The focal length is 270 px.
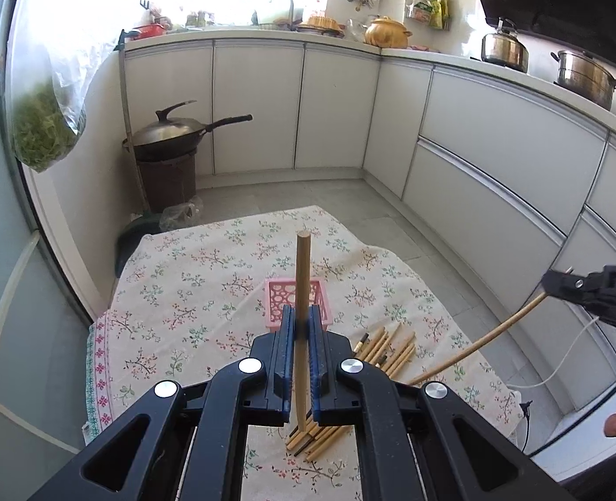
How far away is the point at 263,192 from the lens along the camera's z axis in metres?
1.308

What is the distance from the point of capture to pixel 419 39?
121.8 cm

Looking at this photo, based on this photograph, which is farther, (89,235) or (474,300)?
(474,300)

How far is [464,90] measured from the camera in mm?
710

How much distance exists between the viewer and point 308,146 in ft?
4.281

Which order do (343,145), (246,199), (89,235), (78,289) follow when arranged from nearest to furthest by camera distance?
(78,289), (89,235), (246,199), (343,145)

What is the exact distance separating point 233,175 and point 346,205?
22.81 inches

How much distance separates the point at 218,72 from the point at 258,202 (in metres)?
0.632

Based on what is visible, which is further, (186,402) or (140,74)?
(140,74)

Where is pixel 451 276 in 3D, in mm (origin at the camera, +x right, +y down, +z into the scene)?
(563, 103, 954)

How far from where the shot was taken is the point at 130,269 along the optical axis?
0.478 meters

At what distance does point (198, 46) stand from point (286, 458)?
1.303 m

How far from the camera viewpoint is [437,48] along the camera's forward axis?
1.235 m

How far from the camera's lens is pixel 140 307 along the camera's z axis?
395mm

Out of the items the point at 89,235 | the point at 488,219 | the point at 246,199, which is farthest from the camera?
the point at 246,199

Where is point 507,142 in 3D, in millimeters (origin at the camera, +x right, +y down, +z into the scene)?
(620, -330, 616)

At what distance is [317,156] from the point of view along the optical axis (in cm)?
135.6

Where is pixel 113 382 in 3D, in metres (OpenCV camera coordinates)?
(-0.280, 0.192, 0.281)

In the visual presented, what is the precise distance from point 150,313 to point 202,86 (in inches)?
39.05

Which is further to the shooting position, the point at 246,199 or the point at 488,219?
the point at 246,199

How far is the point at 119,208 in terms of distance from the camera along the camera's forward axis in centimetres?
86.1

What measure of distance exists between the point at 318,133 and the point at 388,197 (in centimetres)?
48.5

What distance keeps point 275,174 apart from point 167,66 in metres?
0.770
